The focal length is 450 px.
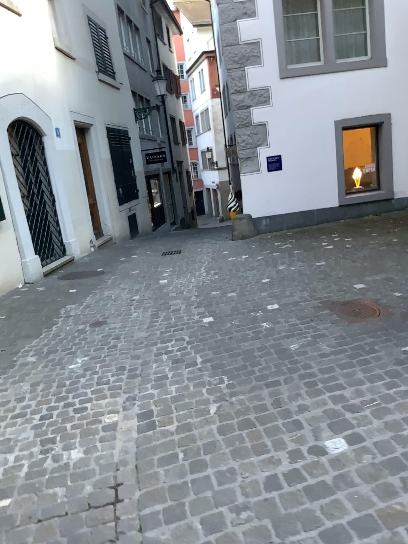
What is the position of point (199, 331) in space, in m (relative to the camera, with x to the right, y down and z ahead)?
(-0.03, 0.54, 3.75)

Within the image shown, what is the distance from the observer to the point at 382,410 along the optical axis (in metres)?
2.19

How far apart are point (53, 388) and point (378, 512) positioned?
7.14 feet

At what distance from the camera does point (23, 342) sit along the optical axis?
4.07 metres

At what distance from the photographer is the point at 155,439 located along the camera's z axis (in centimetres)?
231

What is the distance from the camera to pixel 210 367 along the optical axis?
9.97 feet

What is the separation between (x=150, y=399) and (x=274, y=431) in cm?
85

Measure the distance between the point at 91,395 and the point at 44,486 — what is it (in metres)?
0.85

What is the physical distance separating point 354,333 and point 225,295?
1747 millimetres

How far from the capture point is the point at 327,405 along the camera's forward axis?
232 centimetres

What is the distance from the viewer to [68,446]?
92.7 inches

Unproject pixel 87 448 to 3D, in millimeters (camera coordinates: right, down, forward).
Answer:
(-593, 932, 2320)

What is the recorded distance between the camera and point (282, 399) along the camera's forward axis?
247 centimetres

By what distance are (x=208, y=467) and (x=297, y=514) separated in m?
0.48

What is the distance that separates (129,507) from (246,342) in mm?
1661

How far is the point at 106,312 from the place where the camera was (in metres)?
4.71

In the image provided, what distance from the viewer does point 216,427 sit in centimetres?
233

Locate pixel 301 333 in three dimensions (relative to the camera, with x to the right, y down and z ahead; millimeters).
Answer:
(721, 493, 3312)
